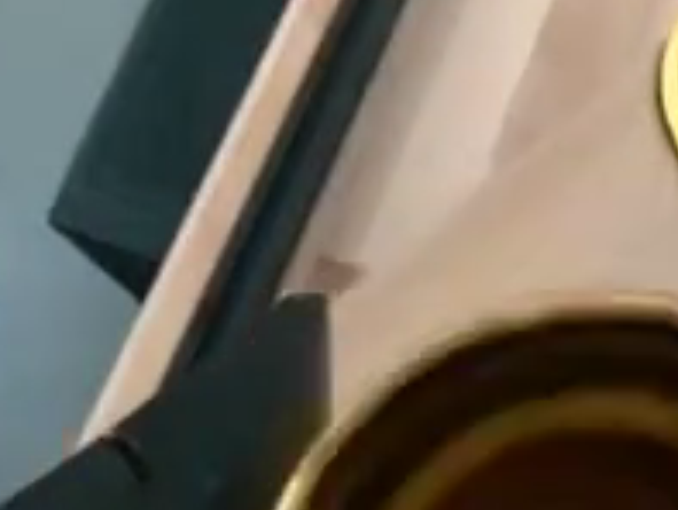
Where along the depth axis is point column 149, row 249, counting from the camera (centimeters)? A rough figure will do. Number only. 74
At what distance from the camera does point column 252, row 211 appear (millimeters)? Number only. 402
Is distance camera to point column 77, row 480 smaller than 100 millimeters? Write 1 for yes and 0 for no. 1
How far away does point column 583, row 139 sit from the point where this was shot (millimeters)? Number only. 259
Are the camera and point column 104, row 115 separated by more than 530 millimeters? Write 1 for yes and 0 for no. 1
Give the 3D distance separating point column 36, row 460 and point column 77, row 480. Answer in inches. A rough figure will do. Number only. 50
